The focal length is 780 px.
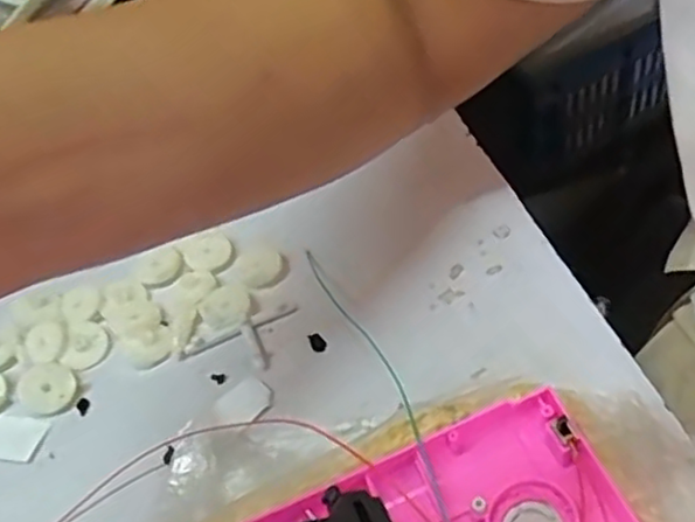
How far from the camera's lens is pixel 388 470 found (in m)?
0.278

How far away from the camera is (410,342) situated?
1.178ft

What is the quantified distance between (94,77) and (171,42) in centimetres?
3.3

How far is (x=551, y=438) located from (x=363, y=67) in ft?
0.503

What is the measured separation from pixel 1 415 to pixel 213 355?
0.312ft

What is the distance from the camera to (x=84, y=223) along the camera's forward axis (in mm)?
225

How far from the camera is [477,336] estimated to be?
0.356 meters

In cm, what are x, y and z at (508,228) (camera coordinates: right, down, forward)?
(8.3, -1.7, 39.1)

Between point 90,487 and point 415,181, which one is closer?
point 90,487

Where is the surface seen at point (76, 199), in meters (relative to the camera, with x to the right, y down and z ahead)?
(-0.070, -0.016, 0.215)

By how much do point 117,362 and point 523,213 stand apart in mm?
210

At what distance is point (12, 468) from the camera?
0.355 meters

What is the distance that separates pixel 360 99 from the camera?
0.973 ft

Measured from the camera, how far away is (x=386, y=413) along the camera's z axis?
13.26 inches

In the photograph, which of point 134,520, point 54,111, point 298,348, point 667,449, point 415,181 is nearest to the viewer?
point 54,111

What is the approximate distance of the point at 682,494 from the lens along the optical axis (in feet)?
0.834

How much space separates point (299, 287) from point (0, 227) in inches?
7.99

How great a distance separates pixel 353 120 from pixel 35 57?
11.9cm

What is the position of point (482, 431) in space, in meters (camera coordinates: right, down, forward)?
(0.050, 0.063, 0.285)

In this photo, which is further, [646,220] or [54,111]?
[646,220]

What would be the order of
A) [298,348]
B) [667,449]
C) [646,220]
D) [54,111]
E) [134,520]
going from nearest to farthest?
[54,111], [667,449], [134,520], [298,348], [646,220]

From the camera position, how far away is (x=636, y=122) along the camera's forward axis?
1031 mm
